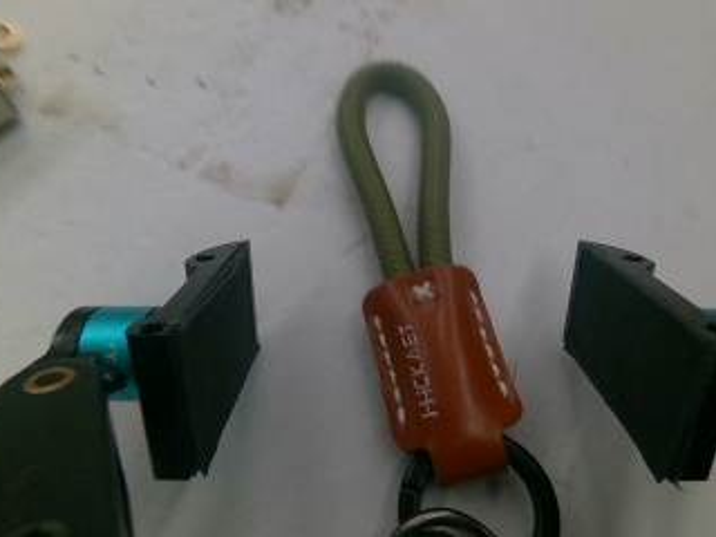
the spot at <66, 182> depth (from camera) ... 12.2 centimeters
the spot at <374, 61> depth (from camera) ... 14.1 centimeters
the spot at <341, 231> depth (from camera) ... 11.7 centimeters
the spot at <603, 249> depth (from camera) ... 8.6 centimeters
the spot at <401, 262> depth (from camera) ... 10.5 centimeters
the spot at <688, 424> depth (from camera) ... 6.3 centimeters
